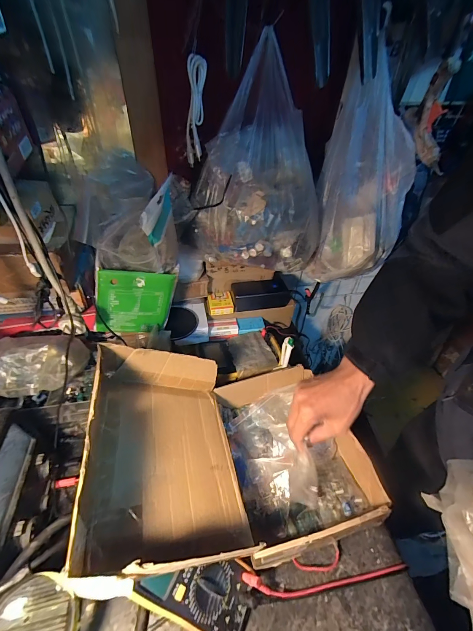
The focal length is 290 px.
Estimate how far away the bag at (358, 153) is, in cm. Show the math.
Opposite edges: (383, 26), (328, 280)
Physical size ≈ 46.8 cm
Size in the image = √((383 - 328)² + (280 - 26)²) = 260 px
Depth = focal length · physical size / size in the image = 290 · 46.8 / 260 = 52.2 cm
